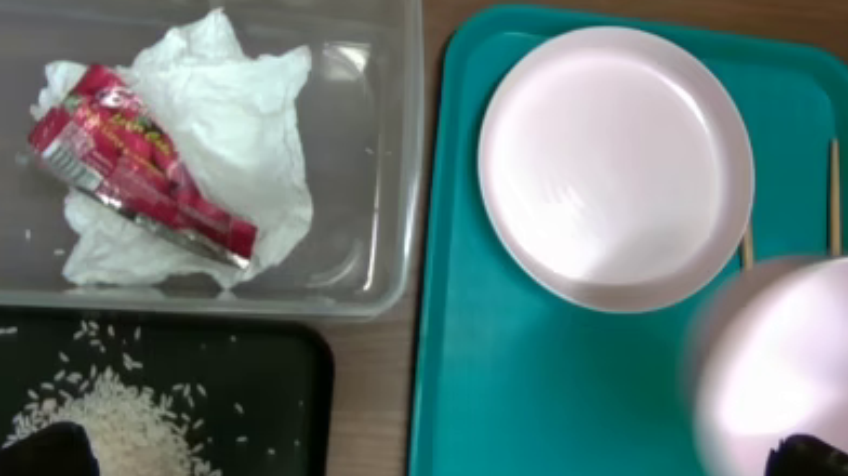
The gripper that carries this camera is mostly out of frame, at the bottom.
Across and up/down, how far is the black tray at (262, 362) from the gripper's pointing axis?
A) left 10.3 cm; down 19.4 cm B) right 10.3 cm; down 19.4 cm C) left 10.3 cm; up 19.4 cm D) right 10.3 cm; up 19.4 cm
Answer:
A) left 10.3 cm; down 19.4 cm
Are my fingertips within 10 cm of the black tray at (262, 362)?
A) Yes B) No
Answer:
B) No
